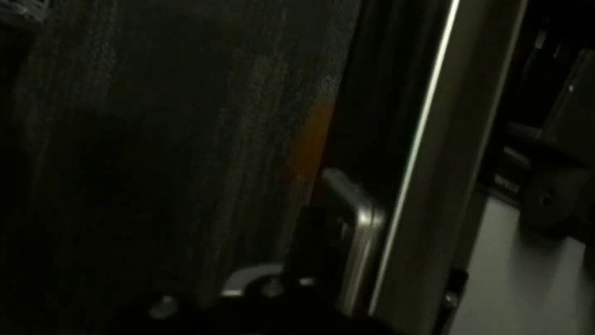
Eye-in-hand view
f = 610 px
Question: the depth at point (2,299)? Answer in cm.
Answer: 97.7 cm

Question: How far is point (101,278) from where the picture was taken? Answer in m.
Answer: 0.992 m

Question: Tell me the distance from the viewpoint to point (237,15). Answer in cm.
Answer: 92.1 cm

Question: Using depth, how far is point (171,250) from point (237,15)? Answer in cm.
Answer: 37.8 cm

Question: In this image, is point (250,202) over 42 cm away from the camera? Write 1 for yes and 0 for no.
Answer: 1

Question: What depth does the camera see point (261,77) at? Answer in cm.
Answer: 94.6 cm

